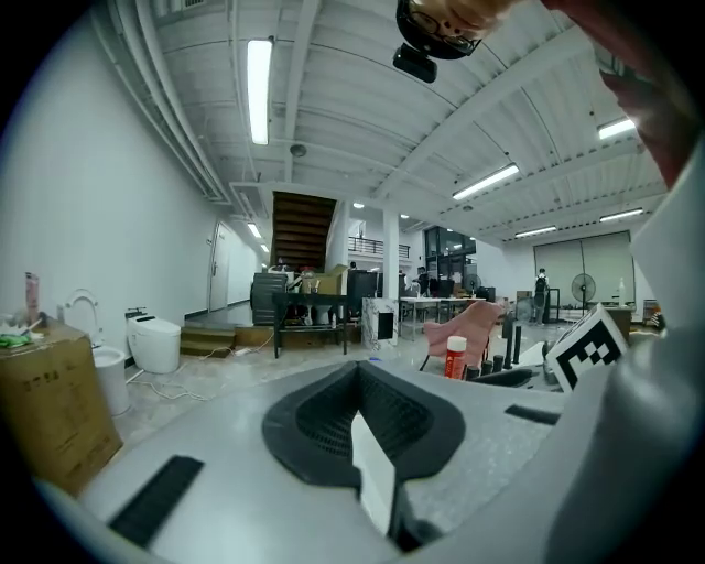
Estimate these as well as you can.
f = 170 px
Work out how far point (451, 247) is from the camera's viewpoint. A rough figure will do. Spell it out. twenty feet
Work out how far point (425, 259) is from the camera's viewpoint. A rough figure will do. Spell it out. twenty-one feet
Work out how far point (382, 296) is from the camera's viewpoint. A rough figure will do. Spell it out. eleven feet
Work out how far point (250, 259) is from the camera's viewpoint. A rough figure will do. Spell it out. twenty feet
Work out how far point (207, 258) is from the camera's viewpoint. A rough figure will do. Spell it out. nine feet
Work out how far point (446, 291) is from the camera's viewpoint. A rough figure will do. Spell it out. sixteen feet
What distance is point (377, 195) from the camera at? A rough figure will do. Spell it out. ten feet
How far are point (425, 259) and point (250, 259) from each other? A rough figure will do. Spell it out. twenty-three feet
